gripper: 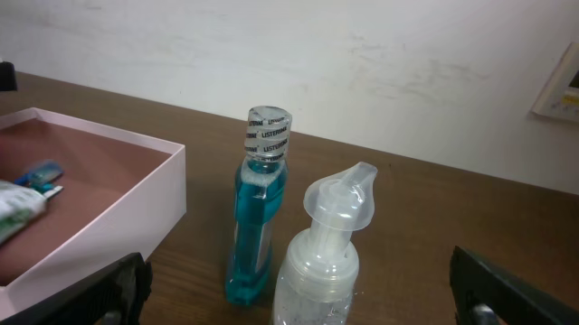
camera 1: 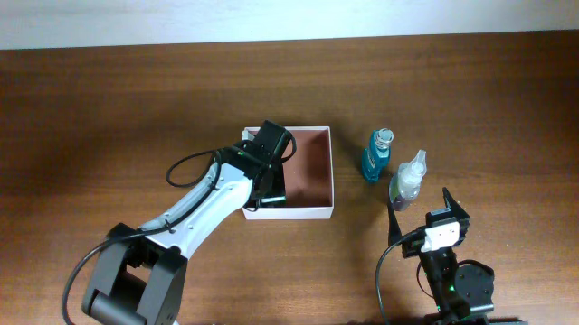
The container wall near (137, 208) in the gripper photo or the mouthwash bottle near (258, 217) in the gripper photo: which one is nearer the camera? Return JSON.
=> {"value": "mouthwash bottle"}
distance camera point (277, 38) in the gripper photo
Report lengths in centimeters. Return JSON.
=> {"value_cm": 55}
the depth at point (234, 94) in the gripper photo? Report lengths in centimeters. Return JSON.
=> {"value_cm": 61}
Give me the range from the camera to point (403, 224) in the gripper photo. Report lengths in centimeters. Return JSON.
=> {"value_cm": 41}
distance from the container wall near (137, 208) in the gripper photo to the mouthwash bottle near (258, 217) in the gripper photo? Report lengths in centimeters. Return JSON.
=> {"value_cm": 11}
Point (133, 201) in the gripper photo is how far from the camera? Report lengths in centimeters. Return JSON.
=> {"value_cm": 24}
